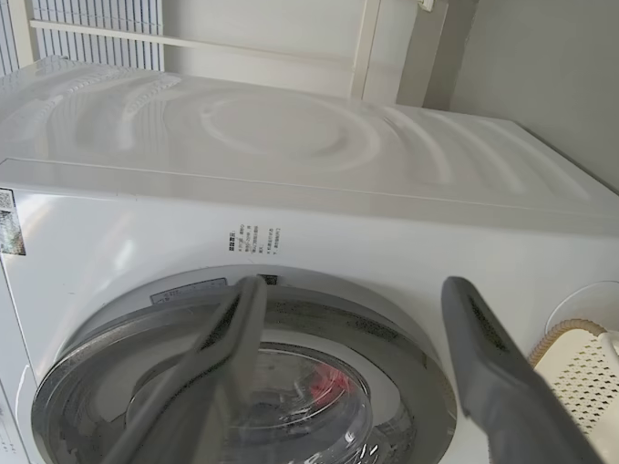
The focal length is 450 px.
* **the spot at <322, 56> z distance from camera:** 1187mm.
* **additional distance the spot at <108, 6> beyond the spot at <116, 345>:** 676mm.
* **the spot at <117, 392> z-depth:** 492mm.
* **the spot at <279, 52> depth:** 1177mm.
* **the spot at <163, 228> depth:** 405mm.
* **depth to the spot at <385, 293>:** 462mm.
